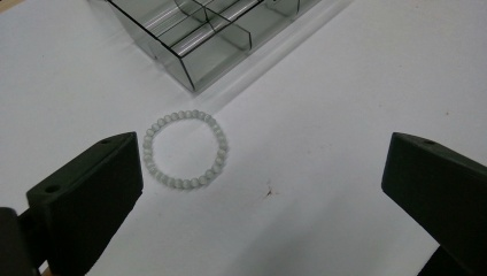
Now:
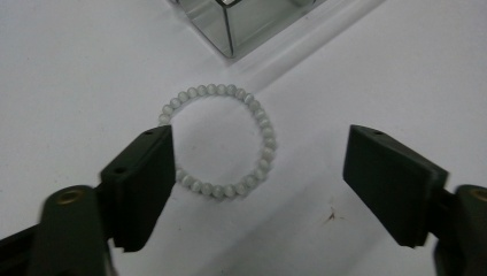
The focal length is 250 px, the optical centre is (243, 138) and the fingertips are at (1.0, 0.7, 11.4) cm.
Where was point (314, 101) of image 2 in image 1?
[255, 114]
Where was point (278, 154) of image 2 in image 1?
[230, 154]
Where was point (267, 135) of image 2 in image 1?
[220, 141]
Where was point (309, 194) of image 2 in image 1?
[253, 179]
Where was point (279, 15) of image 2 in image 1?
[228, 58]
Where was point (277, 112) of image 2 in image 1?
[229, 124]
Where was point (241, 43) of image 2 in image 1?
[198, 80]
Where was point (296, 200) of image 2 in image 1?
[244, 184]
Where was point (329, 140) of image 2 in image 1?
[267, 140]
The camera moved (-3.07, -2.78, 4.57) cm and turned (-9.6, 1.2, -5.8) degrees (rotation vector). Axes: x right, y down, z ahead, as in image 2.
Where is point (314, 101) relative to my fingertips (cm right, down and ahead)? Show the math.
Match in image 1: (255, 114)
Lens distortion: small
Without the rotation = (255, 114) rotated by (9.6, -1.2, 5.8) degrees = (255, 72)
Disparity in x = 255 - 314 = -59 px
Pixels from centre = 255 - 243 = 12 px
Depth = (focal length * move right - pixels from centre * move ahead) / disparity = (250 * (-3.07) - 12 * 4.57) / (-59) = (-767.5 - 54.84) / (-59) = -822.34 / (-59) = 13.9 cm
Right of the camera = (x - centre x) * depth / focal length = (314 - 243) * 13.9 / 250 = 3.9 cm
Down from the camera = (y - centre y) * depth / focal length = (101 - 138) * 13.9 / 250 = -2.1 cm
Offset = (right, down, depth) - fingertips = (3.9, -2.1, 13.9) - (1.0, 0.7, 11.4) = (2.9, -2.8, 2.5) cm
Would closing now pinch that exact spot? no
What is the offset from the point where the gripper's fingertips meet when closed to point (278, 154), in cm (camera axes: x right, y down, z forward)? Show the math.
Match in image 1: (230, 154)
Lens distortion: small
Without the rotation = (230, 154) rotated by (9.6, -1.2, 5.8) degrees = (225, 110)
Disparity in x = 225 - 278 = -53 px
Pixels from centre = 225 - 243 = -18 px
Depth = (focal length * move right - pixels from centre * move ahead) / disparity = (250 * (-3.07) - (-18) * 4.57) / (-53) = (-767.5 - (-82.26)) / (-53) = -685.24 / (-53) = 12.9 cm
Right of the camera = (x - centre x) * depth / focal length = (278 - 243) * 12.9 / 250 = 1.8 cm
Down from the camera = (y - centre y) * depth / focal length = (154 - 138) * 12.9 / 250 = 0.8 cm
Offset = (right, down, depth) - fingertips = (1.8, 0.8, 12.9) - (1.0, 0.7, 11.4) = (0.8, 0.1, 1.5) cm
Would closing now pinch that exact spot? maybe
